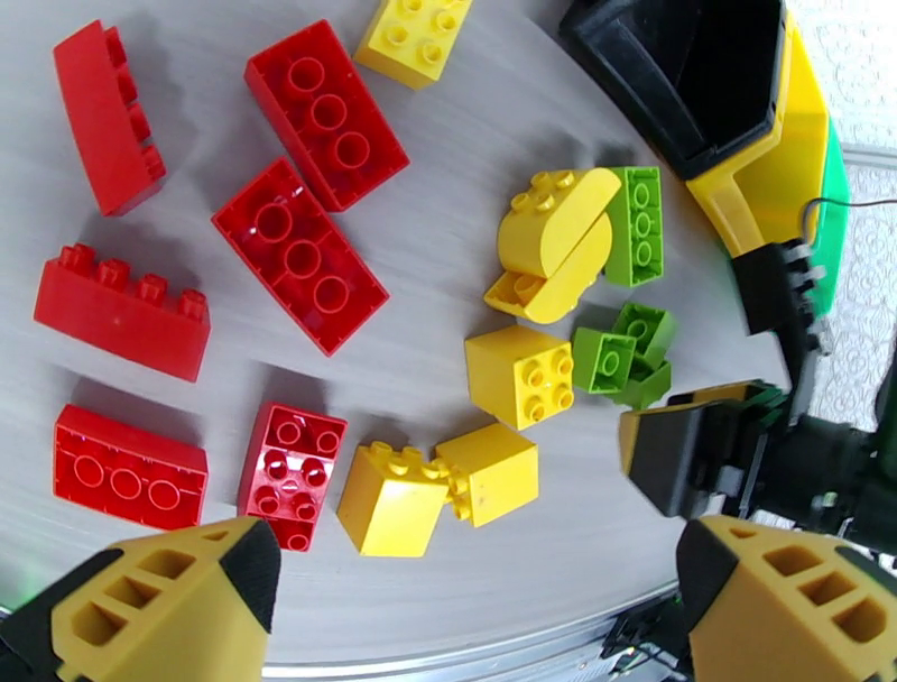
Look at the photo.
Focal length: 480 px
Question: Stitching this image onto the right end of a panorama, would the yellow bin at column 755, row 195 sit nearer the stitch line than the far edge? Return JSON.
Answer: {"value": "no"}

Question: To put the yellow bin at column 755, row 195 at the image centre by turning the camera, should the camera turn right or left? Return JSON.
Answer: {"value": "right"}

